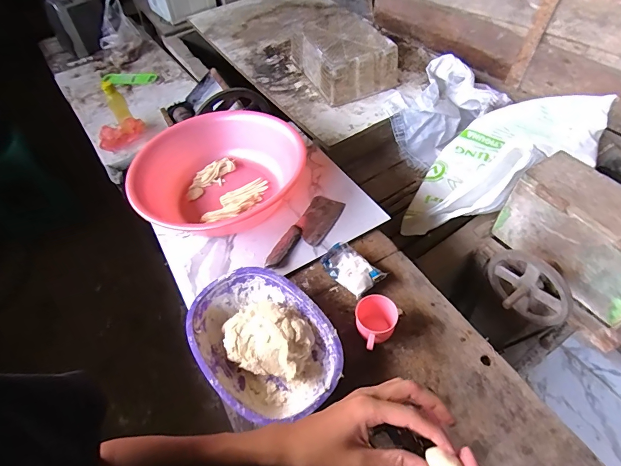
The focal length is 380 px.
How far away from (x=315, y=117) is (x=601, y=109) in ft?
3.26

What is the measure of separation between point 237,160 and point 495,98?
1.07 m

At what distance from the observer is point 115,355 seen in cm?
165.1

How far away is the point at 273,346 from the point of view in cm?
65.8

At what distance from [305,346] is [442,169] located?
0.91m

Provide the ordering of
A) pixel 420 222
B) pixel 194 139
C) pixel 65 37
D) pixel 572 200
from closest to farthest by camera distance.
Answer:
pixel 572 200, pixel 194 139, pixel 420 222, pixel 65 37

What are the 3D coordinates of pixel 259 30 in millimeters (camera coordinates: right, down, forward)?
(-283, -1117, 2081)

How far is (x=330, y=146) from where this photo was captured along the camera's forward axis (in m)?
1.44

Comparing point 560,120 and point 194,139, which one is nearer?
point 194,139

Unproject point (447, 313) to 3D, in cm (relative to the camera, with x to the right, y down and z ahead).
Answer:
(27.1, 16.0, 75.0)

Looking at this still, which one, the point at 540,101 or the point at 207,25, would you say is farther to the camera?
the point at 207,25

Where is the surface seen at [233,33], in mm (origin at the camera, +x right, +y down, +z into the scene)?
(-410, -1058, 2005)

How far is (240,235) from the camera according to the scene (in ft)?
2.91

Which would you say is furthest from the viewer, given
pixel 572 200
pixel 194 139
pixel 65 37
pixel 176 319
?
pixel 65 37

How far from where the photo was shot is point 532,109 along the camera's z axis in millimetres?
1329

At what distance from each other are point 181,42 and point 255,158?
156.5 centimetres

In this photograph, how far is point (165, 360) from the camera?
1616mm

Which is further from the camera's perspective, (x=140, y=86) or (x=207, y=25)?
(x=207, y=25)

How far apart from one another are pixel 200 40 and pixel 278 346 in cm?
203.7

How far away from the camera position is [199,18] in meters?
2.15

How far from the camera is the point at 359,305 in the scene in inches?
28.18

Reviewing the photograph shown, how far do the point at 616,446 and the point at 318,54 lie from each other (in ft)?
5.97

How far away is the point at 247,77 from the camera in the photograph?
1800 millimetres
